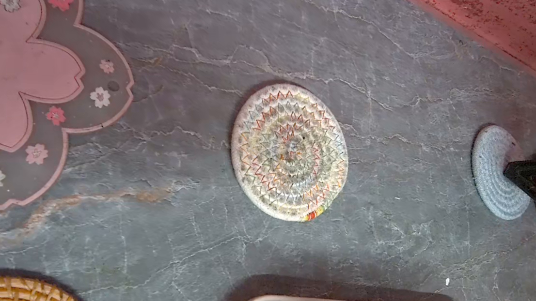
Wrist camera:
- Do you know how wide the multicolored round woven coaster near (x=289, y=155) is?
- 4.0 inches.
